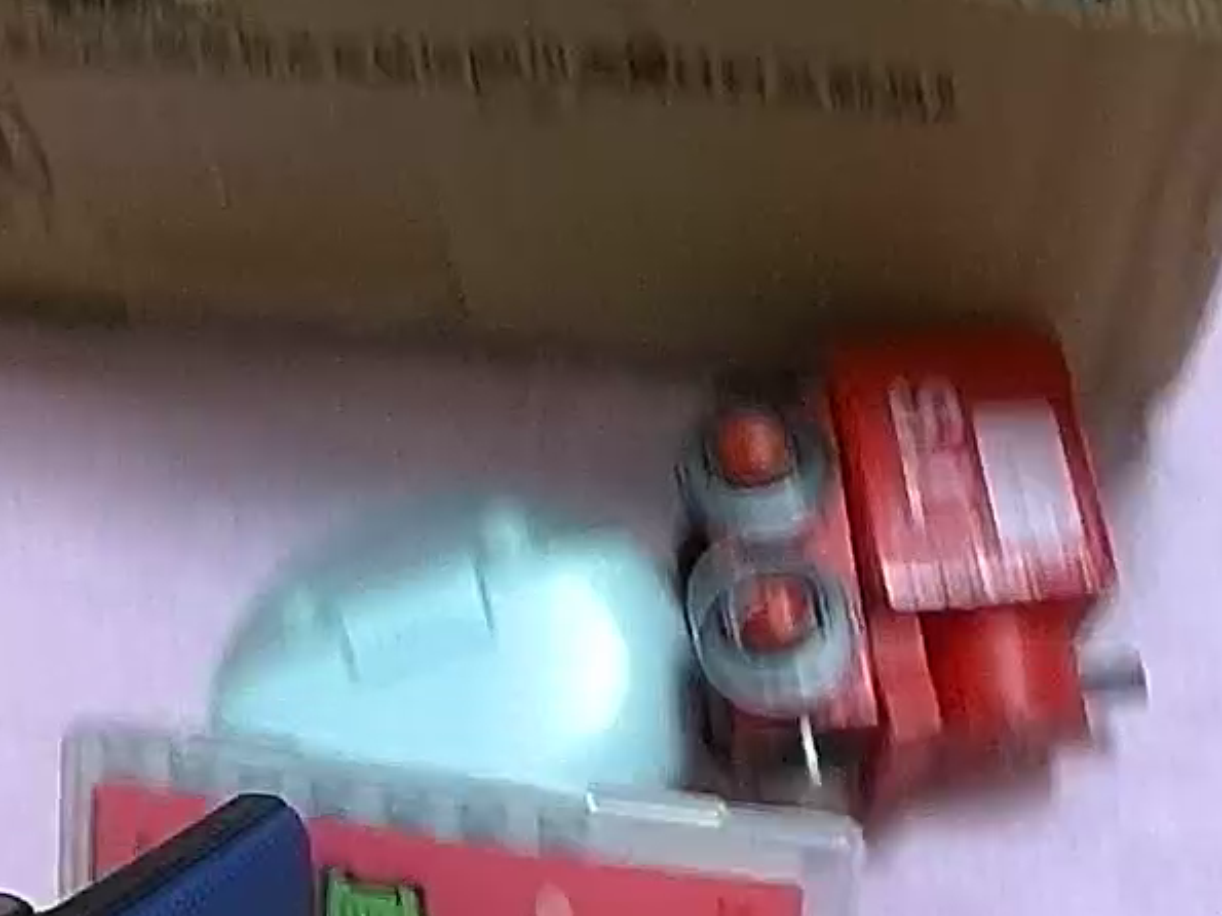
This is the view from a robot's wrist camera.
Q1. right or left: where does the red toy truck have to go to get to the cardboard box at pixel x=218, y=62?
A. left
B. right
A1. A

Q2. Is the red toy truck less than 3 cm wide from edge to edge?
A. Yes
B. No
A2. B

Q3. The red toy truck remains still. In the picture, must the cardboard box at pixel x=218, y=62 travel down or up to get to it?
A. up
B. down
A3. B

